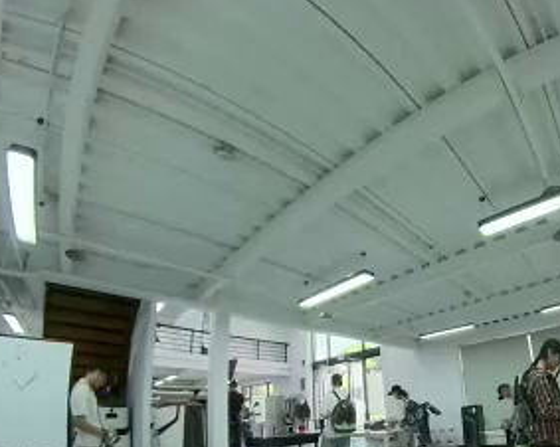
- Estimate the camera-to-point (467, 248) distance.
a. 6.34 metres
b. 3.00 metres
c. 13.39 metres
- b.
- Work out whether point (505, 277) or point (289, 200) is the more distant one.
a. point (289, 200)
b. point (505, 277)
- b.
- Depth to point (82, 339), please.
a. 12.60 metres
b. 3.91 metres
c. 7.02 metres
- b.
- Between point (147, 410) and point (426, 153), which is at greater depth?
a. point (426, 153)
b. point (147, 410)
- b.
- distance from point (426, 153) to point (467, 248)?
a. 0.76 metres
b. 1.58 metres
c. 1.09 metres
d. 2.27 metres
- b.
